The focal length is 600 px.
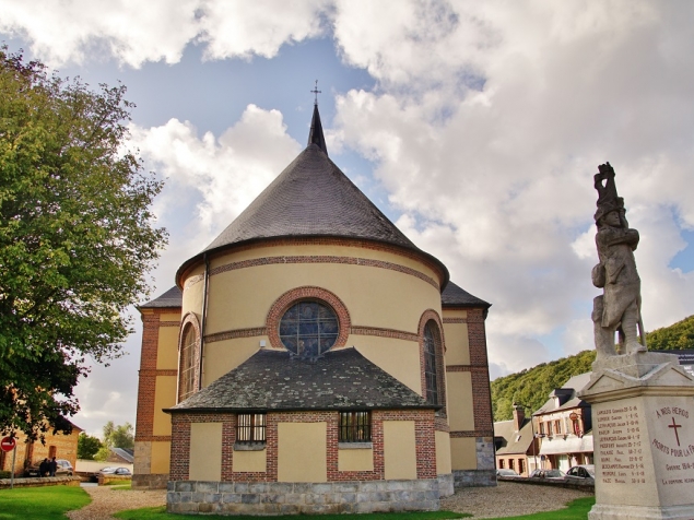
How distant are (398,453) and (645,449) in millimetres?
8130

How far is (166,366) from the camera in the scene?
24.0 metres

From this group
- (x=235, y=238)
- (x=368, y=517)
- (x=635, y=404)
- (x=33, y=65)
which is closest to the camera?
(x=635, y=404)

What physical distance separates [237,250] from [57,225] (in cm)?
628

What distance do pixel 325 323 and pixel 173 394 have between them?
9320mm

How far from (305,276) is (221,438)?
5.52m

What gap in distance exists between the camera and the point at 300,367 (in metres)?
16.6

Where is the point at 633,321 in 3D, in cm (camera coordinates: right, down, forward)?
(389, 84, 815)

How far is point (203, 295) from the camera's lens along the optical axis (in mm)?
19576

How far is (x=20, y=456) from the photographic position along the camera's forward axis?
34.8m

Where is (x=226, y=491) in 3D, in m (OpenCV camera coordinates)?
(-2.86, 5.50, 14.11)

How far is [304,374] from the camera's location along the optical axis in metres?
16.2

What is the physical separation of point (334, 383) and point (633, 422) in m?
9.07

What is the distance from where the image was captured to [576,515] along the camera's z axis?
11987 mm

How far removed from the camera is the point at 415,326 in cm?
1900

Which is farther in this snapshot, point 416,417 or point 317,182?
point 317,182

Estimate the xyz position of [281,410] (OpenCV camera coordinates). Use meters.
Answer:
(-1.61, 3.68, 14.55)

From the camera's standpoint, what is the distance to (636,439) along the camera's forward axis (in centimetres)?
742

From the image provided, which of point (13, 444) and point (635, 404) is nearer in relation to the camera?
point (635, 404)

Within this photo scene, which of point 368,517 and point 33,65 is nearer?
point 368,517

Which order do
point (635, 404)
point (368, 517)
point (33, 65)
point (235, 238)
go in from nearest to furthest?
point (635, 404), point (368, 517), point (33, 65), point (235, 238)

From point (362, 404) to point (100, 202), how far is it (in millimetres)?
8202

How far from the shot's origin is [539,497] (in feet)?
58.3
